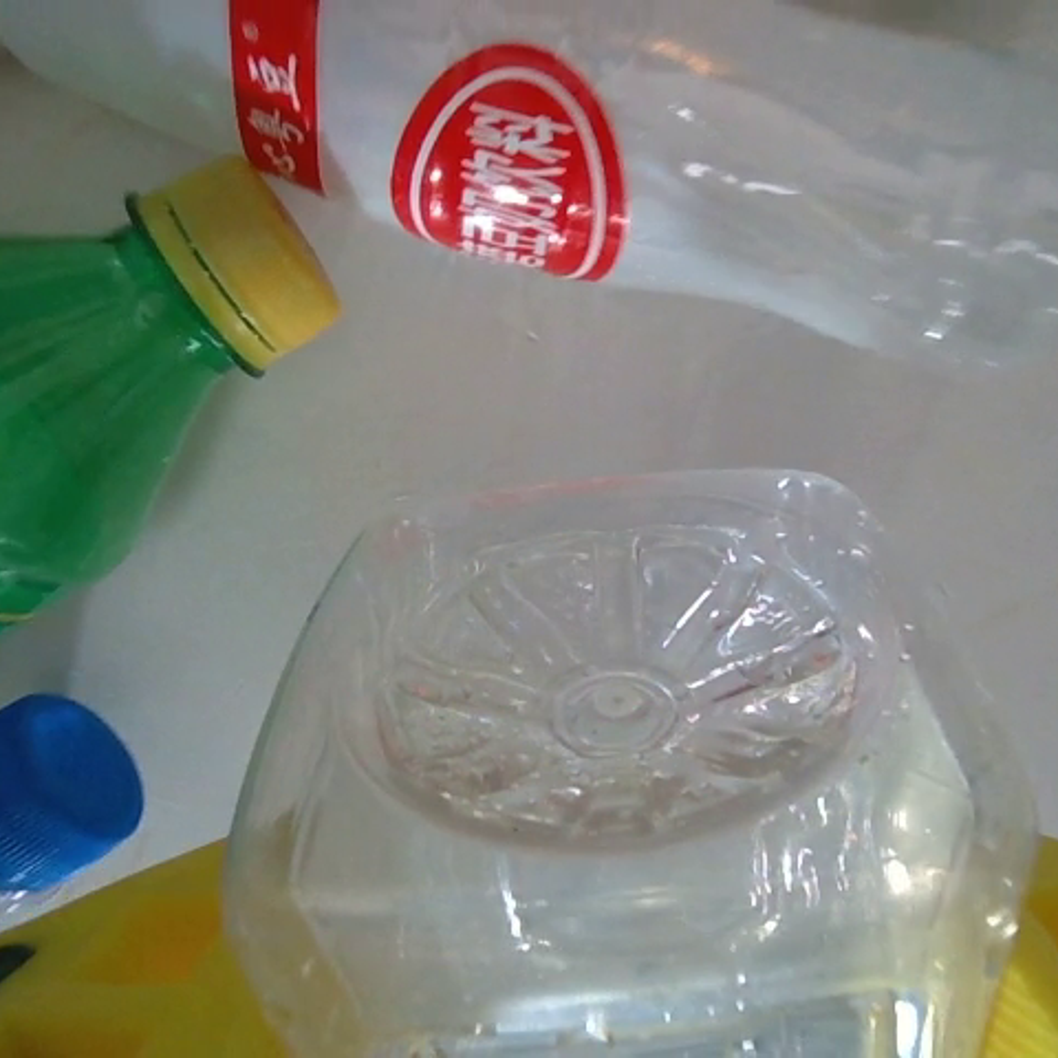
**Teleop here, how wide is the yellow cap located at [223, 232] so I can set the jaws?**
1.8cm

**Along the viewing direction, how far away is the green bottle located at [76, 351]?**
12.4cm

